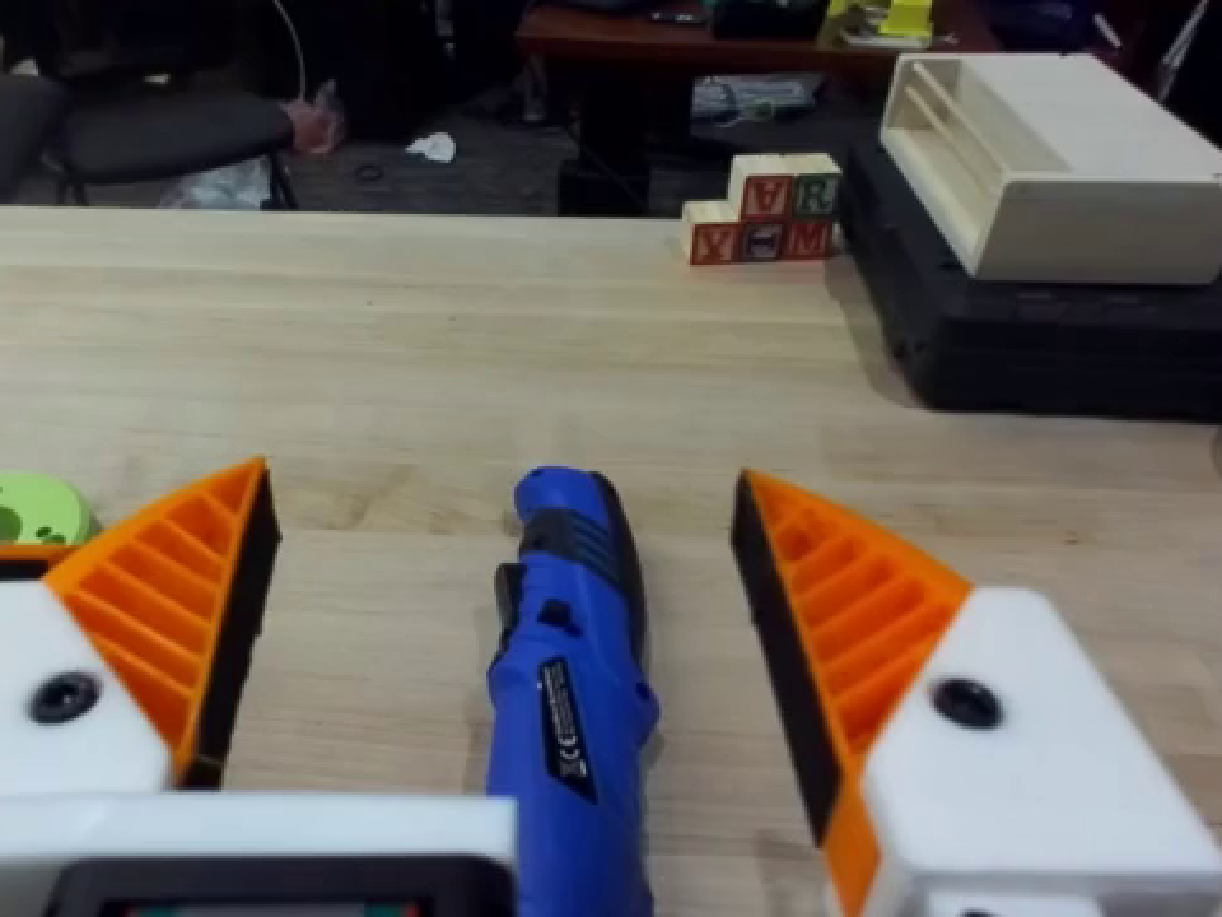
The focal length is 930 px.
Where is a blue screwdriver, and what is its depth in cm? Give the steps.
Location: (566, 666)
Edges: (489, 690), (652, 694)
Apparent size = sqrt((652 - 489)^2 + (694 - 690)^2) = 163 px
Physical size: about 5.4 cm
Depth = focal length * physical size / apparent size = 930 * 5.4 / 163 = 30.8 cm
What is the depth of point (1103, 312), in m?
0.431
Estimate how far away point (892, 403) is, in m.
0.472
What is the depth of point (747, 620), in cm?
36.5
